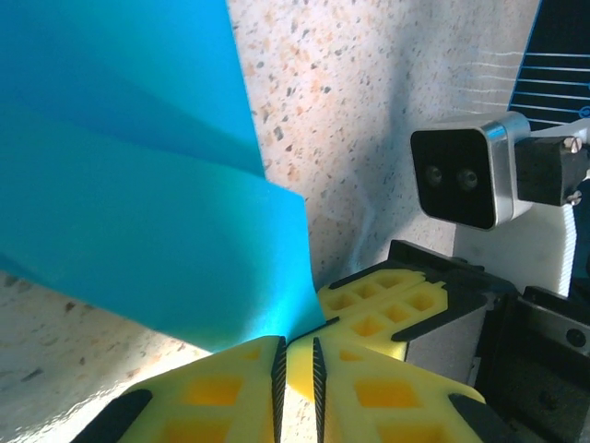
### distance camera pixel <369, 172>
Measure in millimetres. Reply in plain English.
Maybe 172 millimeters.

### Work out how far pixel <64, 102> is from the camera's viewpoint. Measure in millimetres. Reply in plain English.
The depth is 60 millimeters.

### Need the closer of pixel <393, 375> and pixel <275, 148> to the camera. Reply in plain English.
I'd say pixel <393, 375>.

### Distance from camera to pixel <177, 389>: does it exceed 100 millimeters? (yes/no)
no

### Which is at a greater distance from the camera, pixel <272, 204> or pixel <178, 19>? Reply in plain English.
That's pixel <272, 204>.

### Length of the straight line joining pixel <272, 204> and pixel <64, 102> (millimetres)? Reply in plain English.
The distance is about 59 millimeters.

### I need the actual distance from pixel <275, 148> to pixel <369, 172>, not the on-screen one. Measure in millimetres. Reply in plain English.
They're about 75 millimeters apart.

